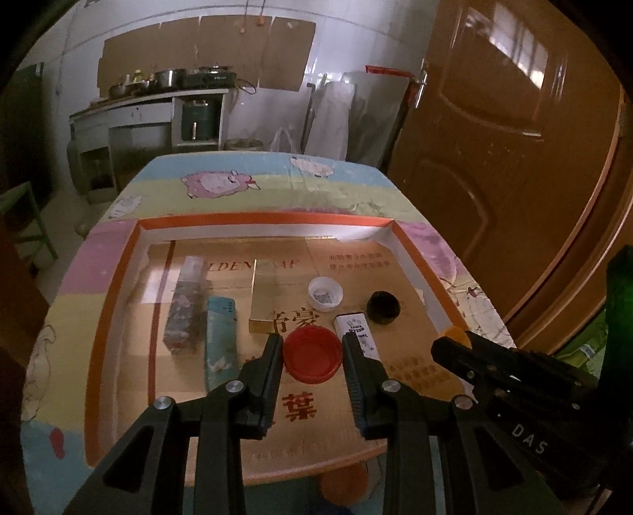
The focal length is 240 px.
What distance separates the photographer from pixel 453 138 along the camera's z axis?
601mm

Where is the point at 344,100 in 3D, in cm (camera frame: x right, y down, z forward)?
(16.4, -95.1, 105.3)

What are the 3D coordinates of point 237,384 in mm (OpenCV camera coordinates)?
(-28, 39, 78)

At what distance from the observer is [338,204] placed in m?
0.362

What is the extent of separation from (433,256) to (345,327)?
0.210 meters

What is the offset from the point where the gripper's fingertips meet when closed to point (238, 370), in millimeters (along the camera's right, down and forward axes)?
(-51, 28, 19)

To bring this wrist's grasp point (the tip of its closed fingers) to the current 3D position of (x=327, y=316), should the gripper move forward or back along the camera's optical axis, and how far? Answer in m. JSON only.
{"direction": "forward", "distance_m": 0.072}

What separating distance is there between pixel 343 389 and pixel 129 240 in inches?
8.97

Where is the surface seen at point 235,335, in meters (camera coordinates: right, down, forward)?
(-0.057, 0.042, 0.165)

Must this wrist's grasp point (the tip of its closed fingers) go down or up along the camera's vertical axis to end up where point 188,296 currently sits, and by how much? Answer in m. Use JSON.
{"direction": "up", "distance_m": 0.020}

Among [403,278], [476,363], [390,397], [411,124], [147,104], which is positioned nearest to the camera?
[390,397]

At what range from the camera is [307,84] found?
4.880ft

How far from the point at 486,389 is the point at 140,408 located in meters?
0.210

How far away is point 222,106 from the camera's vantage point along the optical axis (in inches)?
44.03

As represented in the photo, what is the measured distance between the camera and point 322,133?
1.203m

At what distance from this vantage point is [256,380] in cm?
8.3

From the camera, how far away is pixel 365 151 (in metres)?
1.355

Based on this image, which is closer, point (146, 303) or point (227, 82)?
point (146, 303)

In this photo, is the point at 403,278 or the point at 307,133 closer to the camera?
the point at 403,278

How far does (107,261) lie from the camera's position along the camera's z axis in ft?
0.625

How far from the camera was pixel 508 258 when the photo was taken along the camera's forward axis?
45.0cm

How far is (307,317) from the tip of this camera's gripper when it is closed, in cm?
6.7

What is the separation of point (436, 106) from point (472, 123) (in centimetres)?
22.0

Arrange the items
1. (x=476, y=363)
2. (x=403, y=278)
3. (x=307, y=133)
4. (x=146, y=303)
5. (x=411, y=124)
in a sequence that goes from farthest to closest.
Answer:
(x=307, y=133) → (x=411, y=124) → (x=403, y=278) → (x=146, y=303) → (x=476, y=363)

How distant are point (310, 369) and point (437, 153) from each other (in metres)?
0.868

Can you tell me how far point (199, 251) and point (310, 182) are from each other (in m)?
0.244

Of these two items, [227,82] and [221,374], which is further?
[227,82]
